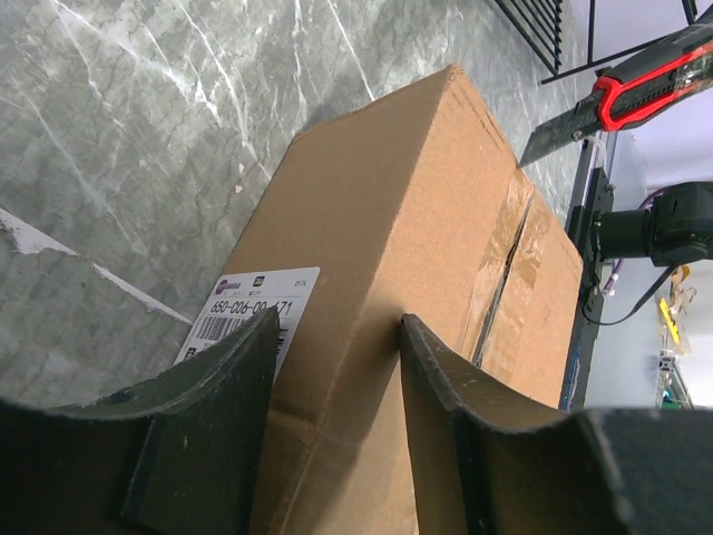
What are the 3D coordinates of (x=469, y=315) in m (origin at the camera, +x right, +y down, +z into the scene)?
(0.047, 0.019, 0.179)

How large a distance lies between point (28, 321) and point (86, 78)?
9.8 centimetres

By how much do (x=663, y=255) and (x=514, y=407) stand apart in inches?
21.48

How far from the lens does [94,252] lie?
0.17m

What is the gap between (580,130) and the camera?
0.666ft

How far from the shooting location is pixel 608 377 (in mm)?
632

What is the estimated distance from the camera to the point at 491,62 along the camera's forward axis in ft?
1.35

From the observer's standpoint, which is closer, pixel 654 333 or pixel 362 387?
pixel 362 387

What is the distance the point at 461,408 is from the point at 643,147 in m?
0.91

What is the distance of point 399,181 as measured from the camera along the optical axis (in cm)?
15.5

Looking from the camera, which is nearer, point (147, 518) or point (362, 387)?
point (147, 518)

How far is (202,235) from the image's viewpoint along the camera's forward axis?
0.678ft

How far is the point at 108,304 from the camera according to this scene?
177 mm

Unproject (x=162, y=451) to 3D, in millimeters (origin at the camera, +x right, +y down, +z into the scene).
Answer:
(-28, 26, 62)

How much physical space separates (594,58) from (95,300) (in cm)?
77.0

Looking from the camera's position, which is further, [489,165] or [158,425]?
[489,165]

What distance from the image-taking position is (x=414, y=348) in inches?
4.32
